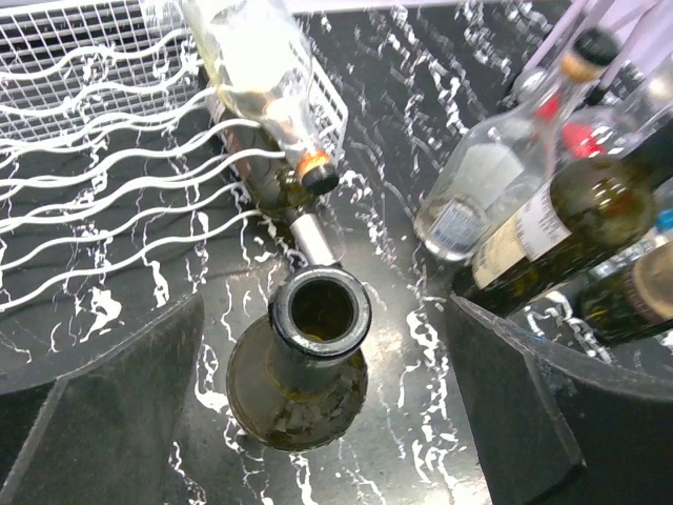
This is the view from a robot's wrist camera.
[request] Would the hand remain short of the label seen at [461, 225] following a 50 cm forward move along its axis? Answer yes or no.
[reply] No
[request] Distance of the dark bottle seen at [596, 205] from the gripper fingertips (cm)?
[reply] 23.2 cm
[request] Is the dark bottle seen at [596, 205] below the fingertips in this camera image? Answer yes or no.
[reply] No
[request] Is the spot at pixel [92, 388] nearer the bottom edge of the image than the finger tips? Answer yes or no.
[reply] Yes
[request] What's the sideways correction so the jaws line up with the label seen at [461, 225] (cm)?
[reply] Right: 13.4 cm
